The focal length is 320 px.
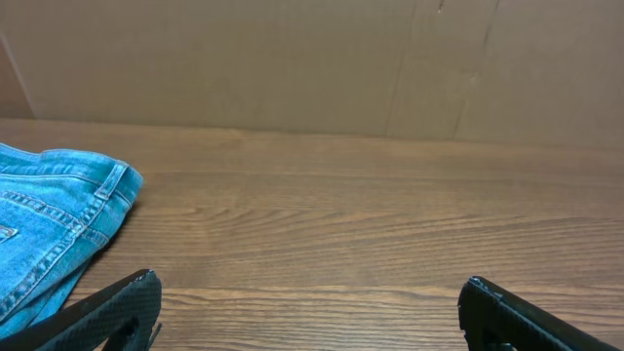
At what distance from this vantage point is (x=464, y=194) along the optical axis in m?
0.471

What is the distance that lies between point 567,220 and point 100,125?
0.763 metres

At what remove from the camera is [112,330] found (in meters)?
0.073

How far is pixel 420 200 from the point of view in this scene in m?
0.447

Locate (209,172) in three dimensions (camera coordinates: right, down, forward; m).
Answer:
(-0.151, -0.006, 0.461)

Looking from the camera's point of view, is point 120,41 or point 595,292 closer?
point 595,292

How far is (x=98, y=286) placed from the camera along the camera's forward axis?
0.278 m

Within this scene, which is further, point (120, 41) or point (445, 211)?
point (120, 41)

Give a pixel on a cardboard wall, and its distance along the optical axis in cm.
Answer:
(312, 58), 55.0 cm

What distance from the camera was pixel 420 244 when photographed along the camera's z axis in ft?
1.203

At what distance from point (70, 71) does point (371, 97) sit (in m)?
0.528

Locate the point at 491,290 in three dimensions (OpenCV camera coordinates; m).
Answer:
(0.047, 0.030, 0.082)

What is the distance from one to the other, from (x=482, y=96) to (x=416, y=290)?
46.2 cm

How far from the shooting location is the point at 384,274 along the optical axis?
1.059 ft

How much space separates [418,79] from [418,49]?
0.054 m

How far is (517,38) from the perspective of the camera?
21.93 inches

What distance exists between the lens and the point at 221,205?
397 millimetres

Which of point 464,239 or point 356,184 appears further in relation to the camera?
point 356,184
